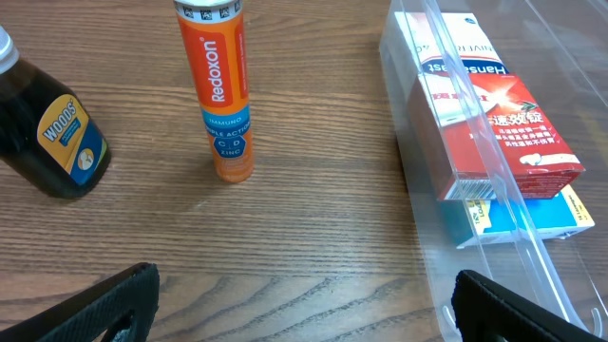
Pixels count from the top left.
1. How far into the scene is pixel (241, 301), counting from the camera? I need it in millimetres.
about 177 millimetres
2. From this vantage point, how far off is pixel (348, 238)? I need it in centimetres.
about 20.5 centimetres
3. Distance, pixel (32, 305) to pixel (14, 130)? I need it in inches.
about 3.7 inches
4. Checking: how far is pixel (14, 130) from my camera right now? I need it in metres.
about 0.152 metres
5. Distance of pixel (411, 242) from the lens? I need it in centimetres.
about 20.7 centimetres
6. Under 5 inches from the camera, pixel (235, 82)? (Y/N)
N
